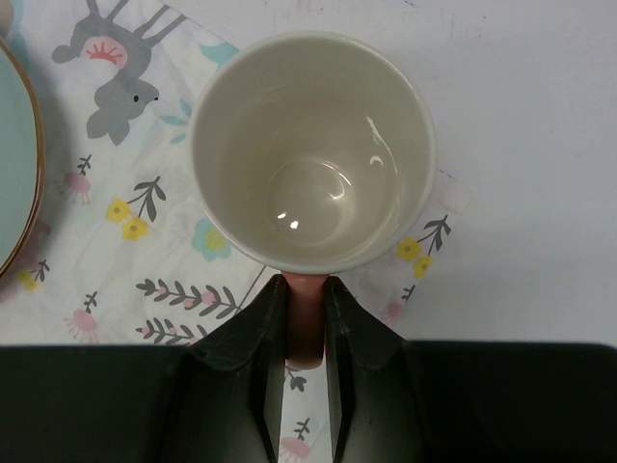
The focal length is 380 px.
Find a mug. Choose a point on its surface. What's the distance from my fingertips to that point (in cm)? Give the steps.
Where the fingertips would meet: pixel (305, 283), depth ≈ 14.9 cm
Mug: pixel (287, 118), depth ≈ 15.8 cm
Forward = object depth - fingertip depth = 15.8 - 14.9 = 0.9 cm
Right of the fingertips ≈ -0.7 cm
Down from the fingertips ≈ -6.7 cm
Straight-line distance = sqrt(forward^2 + right^2 + down^2) = sqrt(0.9^2 + (-0.7)^2 + (-6.7)^2) = 6.8 cm
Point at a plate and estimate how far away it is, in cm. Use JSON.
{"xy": [22, 158], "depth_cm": 21.0}
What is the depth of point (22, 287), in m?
0.218
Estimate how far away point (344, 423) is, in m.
0.065
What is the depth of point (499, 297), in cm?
22.0
